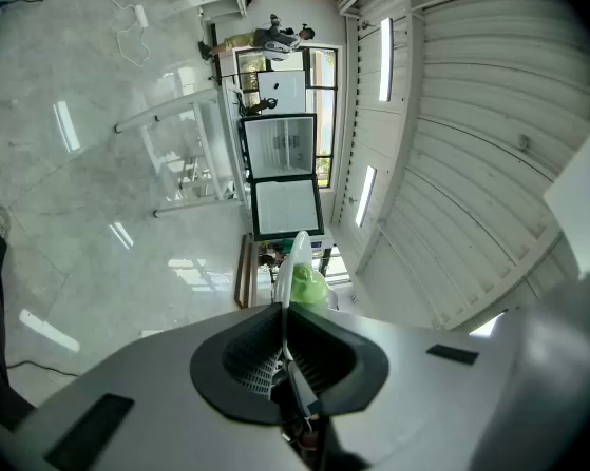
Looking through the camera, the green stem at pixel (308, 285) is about 0.12 metres away.
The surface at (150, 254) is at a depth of 0.92 metres.
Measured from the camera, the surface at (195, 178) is 1.58 metres away.
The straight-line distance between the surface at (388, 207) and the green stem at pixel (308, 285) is 3.00 metres.
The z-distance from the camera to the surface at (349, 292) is 3.94 metres.
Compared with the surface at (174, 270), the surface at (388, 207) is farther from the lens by 1.38 metres.
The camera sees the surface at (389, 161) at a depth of 2.36 metres.
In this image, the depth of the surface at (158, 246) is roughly 1.02 metres.
